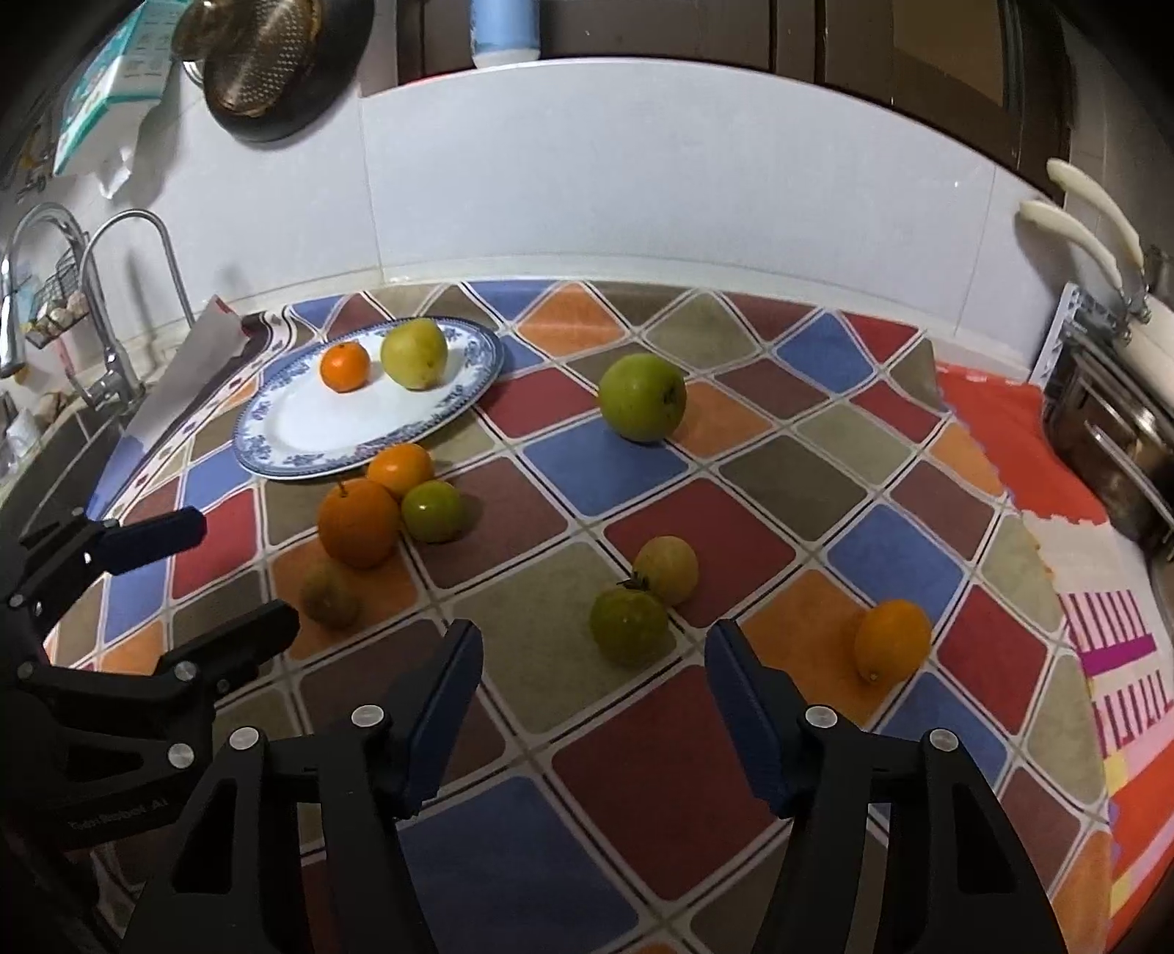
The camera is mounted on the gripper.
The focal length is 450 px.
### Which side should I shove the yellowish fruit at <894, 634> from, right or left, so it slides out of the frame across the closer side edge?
left

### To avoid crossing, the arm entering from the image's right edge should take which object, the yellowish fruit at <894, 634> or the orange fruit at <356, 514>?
the yellowish fruit

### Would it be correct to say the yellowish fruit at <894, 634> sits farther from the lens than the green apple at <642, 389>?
no

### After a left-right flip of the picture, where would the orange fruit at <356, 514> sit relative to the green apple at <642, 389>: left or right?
right

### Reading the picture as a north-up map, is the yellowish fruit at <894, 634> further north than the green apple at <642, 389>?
no

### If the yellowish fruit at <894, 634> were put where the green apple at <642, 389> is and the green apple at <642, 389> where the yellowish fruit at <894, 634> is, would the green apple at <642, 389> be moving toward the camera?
yes

